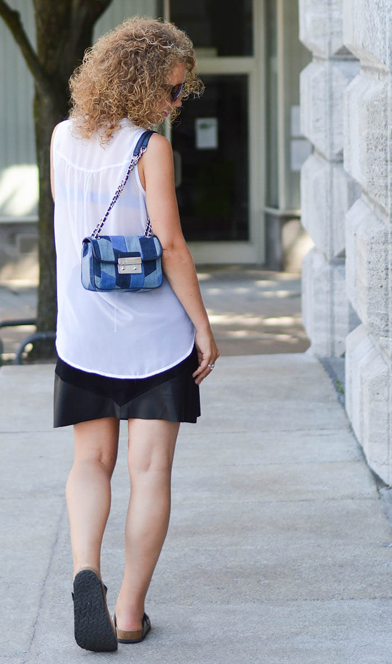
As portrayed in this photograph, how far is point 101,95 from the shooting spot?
17.9 feet

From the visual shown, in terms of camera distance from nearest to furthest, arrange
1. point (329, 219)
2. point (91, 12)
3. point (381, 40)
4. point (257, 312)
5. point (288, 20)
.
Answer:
1. point (381, 40)
2. point (329, 219)
3. point (91, 12)
4. point (257, 312)
5. point (288, 20)

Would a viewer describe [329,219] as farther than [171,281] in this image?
Yes

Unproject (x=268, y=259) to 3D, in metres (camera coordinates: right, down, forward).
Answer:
(1.05, -1.06, 28.62)

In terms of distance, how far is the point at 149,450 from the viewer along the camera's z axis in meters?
5.59

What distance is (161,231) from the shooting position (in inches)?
213

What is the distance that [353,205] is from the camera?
9.47 m

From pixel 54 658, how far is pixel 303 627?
784 millimetres

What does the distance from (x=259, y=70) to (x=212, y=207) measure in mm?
2203

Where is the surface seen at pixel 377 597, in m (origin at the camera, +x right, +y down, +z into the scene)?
(0.58, 0.85, 6.32)

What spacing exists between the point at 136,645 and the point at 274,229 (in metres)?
22.0

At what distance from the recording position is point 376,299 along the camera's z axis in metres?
7.97

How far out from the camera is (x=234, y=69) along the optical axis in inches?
1108

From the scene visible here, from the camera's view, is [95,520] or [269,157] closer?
[95,520]

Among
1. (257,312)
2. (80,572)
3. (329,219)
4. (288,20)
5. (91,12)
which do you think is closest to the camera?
(80,572)

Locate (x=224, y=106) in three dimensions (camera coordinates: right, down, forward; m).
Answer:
(0.42, -3.27, 28.61)

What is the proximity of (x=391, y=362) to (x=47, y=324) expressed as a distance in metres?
9.38

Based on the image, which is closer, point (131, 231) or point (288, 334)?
point (131, 231)

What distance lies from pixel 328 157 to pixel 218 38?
633 inches

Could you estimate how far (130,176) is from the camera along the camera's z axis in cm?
536

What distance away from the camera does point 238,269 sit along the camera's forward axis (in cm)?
2821

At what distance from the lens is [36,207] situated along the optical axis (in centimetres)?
2728

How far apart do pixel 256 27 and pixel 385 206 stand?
20586 millimetres
